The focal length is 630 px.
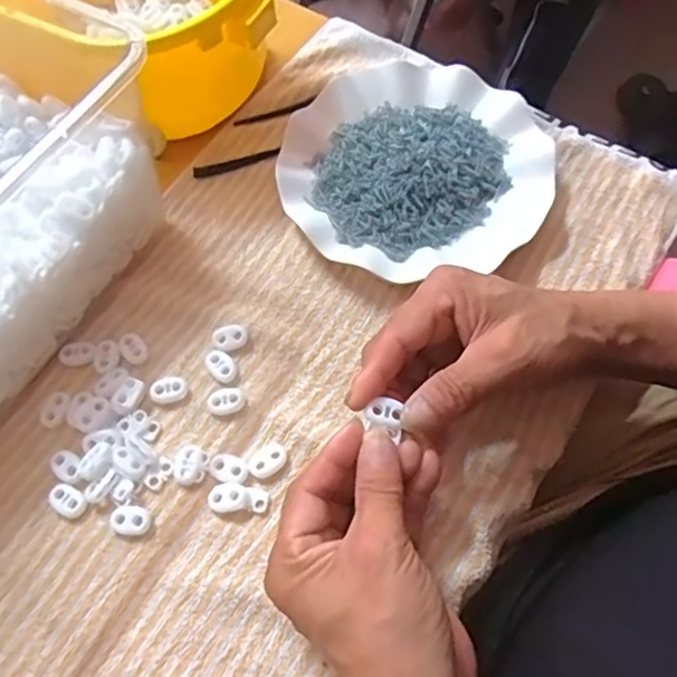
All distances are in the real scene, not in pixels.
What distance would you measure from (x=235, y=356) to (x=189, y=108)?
200 millimetres

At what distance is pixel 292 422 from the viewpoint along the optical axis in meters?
0.37

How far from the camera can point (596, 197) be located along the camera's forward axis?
0.44 meters

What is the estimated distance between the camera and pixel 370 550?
0.27 metres

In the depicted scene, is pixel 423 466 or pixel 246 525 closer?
pixel 423 466

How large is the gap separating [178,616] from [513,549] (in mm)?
198

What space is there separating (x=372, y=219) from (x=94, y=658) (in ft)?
0.97

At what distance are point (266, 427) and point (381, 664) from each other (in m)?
0.15

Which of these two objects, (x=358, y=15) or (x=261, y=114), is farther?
(x=358, y=15)

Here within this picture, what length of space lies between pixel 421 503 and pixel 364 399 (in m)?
0.06

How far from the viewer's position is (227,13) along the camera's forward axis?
389 millimetres

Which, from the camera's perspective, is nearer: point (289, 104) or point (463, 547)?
point (463, 547)

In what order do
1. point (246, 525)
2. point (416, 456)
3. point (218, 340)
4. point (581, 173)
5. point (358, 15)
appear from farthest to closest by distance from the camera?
point (358, 15)
point (581, 173)
point (218, 340)
point (246, 525)
point (416, 456)

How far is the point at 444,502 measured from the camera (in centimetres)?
34.4

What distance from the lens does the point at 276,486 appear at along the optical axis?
35.9 centimetres

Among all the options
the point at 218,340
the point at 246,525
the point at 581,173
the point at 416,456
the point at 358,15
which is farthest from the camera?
the point at 358,15

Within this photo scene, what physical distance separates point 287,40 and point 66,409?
14.41 inches

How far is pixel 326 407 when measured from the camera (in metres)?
0.38

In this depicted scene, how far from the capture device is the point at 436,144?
1.416 feet

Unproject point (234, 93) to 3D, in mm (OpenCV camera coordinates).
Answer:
(-81, -189, 487)

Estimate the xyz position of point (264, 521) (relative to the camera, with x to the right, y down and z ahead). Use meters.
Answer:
(-0.041, 0.101, 0.350)

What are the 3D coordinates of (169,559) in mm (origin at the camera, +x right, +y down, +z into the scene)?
(-92, 119, 342)

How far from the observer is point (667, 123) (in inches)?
43.59
